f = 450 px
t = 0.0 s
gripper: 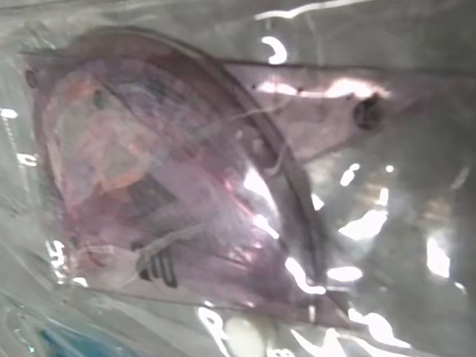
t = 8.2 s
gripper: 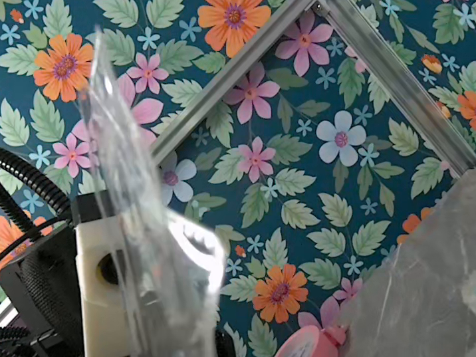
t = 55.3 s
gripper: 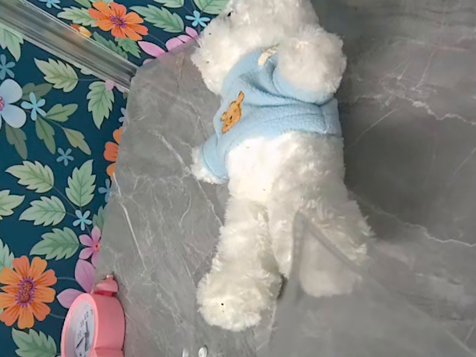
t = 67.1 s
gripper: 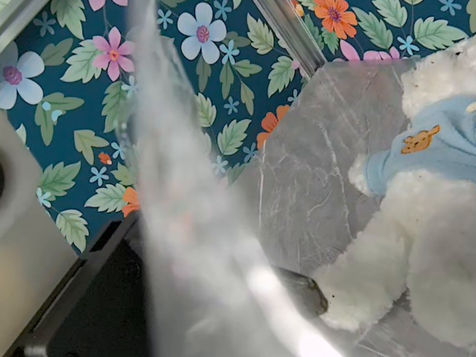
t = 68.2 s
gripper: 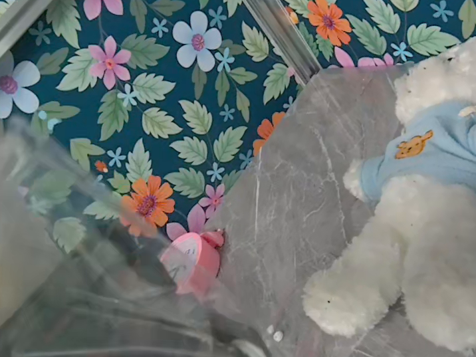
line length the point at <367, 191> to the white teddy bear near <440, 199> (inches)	4
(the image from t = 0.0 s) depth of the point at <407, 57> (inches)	3
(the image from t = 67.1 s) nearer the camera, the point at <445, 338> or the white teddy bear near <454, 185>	point at <445, 338>
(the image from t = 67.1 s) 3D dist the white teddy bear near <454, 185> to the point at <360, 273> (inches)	4
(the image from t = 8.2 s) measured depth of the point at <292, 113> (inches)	30
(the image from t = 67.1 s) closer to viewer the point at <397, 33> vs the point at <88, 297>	point at <88, 297>
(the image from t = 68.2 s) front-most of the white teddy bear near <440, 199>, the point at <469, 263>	point at <469, 263>
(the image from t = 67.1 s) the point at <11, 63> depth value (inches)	26
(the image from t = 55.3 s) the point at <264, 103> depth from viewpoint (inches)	14
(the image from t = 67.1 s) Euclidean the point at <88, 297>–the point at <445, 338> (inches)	10
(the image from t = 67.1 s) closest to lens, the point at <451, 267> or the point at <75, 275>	point at <75, 275>
